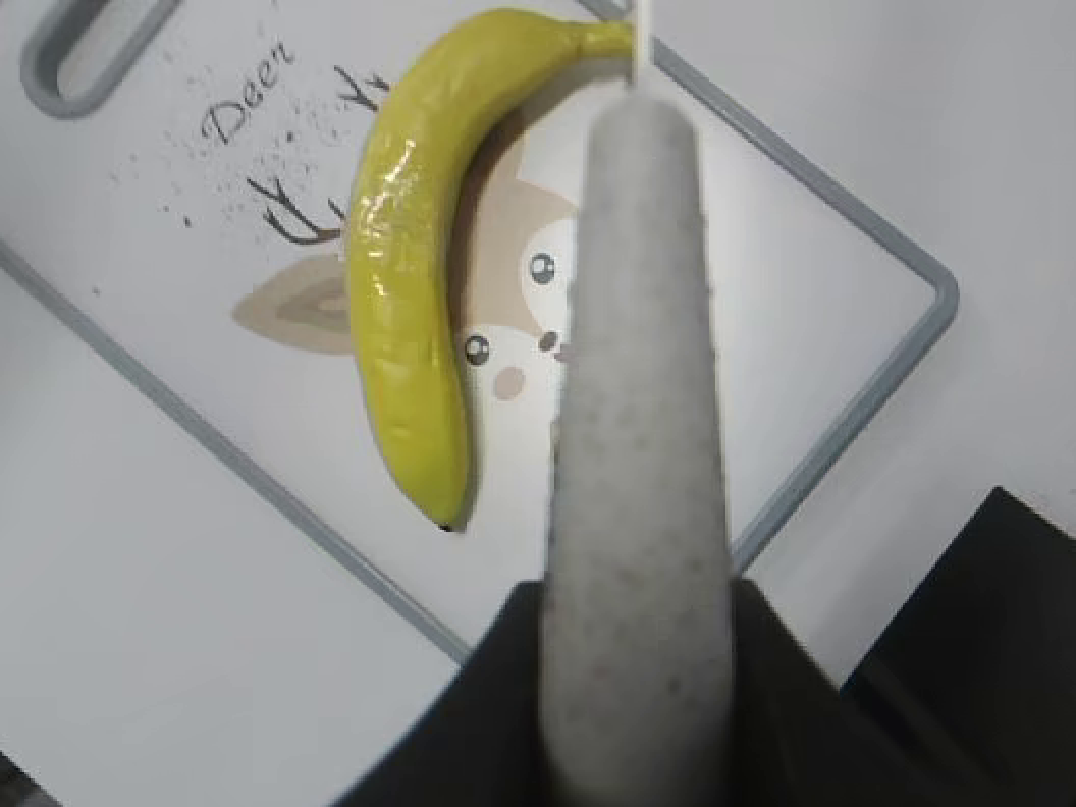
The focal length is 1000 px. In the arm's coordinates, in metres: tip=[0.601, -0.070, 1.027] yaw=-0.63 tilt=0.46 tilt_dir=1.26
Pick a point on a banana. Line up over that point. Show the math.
Banana: pixel (492, 62)
Going straight down, the gripper lands at: (638, 661)
Gap right in the picture ≈ -0.078 m
Gap up in the picture ≈ 0.160 m
Picture right, in the arm's axes = (cos(yaw), sin(yaw)) = (cos(-0.63), sin(-0.63)) = (0.808, -0.589)
Picture up, in the arm's axes = (-sin(yaw), cos(yaw)) = (0.589, 0.808)
Move = gap right × picture right + gap up × picture up = -0.078 × (0.808, -0.589) + 0.160 × (0.589, 0.808) = (0.031, 0.175) m
Goal = tip + move = (0.601, -0.070) + (0.031, 0.175) = (0.632, 0.105) m
Distance to move = √(0.031² + 0.175²) = 0.178 m
Lined up before moving (within 0.02 m)? 0.178 ≥ 0.02, so no
